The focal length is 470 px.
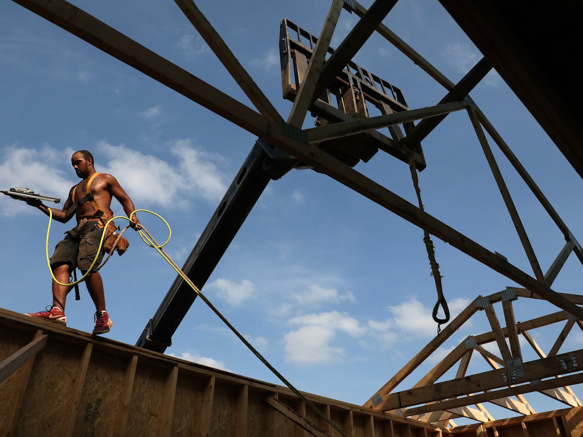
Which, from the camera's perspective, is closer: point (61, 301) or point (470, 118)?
point (61, 301)

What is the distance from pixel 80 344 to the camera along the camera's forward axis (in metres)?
4.57

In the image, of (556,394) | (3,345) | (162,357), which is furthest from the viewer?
(556,394)

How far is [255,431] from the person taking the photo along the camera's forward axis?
5770 millimetres

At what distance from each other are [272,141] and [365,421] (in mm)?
6147

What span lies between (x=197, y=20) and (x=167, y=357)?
3640mm

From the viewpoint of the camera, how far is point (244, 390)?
5.74 metres

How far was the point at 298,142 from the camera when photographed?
313 centimetres

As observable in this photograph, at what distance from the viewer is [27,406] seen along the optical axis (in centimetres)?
410

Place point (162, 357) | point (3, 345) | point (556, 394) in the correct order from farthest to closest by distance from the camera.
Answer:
point (556, 394) → point (162, 357) → point (3, 345)

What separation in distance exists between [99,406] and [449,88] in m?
5.40

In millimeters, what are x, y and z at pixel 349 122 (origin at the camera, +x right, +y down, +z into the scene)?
(455, -753, 3716)

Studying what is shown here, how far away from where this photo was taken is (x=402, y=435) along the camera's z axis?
8.46 meters

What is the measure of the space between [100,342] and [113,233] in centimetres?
107

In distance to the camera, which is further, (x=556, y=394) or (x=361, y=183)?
(x=556, y=394)

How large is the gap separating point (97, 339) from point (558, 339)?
813 centimetres

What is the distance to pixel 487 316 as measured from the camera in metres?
8.47

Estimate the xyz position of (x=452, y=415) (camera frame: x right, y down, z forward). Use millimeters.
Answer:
(3431, 4206, 10131)

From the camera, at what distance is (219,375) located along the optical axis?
5.53 metres

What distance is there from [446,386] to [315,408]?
14.0 feet

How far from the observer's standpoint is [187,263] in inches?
258

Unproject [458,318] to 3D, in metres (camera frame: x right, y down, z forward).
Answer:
(3.05, 1.83, 8.69)
